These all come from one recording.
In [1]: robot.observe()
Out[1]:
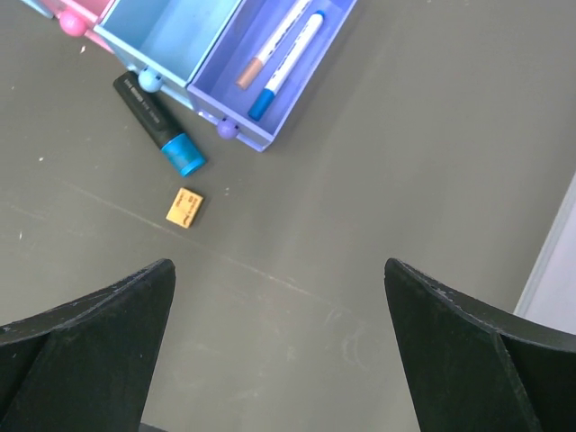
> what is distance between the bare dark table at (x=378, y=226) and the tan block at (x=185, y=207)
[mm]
195 mm
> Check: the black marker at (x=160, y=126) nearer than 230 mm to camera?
no
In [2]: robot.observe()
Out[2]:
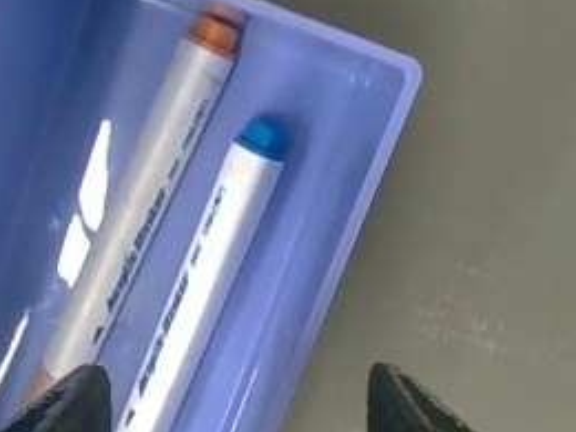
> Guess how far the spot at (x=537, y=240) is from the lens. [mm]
215 mm
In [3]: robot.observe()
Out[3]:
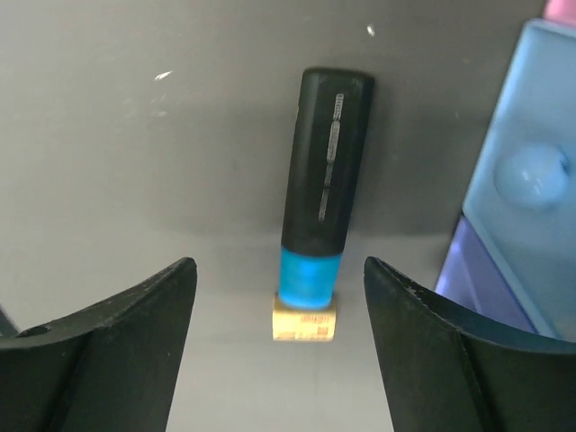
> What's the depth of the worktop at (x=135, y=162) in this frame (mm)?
144 mm
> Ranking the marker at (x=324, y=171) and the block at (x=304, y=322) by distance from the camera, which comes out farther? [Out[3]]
the block
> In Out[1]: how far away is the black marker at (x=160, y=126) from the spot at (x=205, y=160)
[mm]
50 mm
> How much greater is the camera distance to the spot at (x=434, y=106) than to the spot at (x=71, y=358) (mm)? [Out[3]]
66 mm
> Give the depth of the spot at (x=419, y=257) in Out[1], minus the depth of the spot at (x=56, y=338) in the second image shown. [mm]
162 mm
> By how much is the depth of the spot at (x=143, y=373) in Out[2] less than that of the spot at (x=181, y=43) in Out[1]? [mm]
113 mm
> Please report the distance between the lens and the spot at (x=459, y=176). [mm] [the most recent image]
144 mm
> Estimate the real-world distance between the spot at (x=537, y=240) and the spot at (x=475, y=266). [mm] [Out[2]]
16 mm
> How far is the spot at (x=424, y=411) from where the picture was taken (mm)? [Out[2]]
118 mm
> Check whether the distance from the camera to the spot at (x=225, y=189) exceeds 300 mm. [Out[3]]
no
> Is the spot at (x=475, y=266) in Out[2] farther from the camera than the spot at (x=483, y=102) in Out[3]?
yes
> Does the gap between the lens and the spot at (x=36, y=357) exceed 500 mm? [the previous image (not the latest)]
no
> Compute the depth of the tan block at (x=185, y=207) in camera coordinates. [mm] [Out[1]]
327 mm
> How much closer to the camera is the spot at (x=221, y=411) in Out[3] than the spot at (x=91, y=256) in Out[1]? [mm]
60 mm
